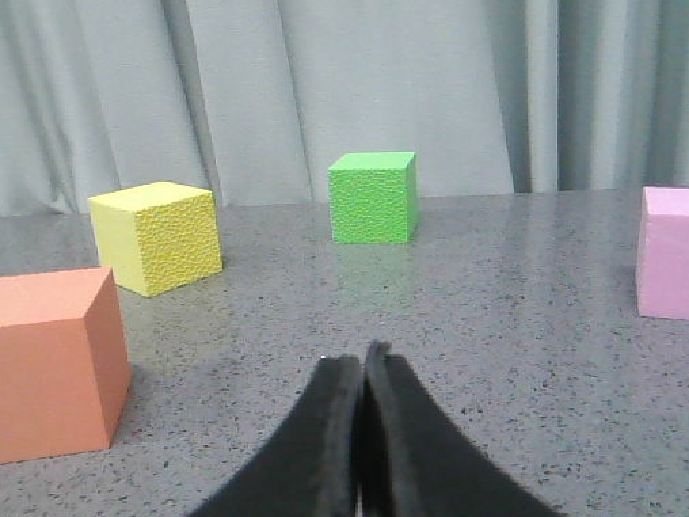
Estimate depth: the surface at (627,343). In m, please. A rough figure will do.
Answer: 0.34 meters
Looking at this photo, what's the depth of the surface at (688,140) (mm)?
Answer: 629 millimeters
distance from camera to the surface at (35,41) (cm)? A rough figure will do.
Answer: 63 centimeters
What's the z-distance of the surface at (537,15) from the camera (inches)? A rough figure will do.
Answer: 23 inches
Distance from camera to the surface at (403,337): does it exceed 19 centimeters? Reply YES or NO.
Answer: YES
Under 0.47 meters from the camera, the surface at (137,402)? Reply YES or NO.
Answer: YES
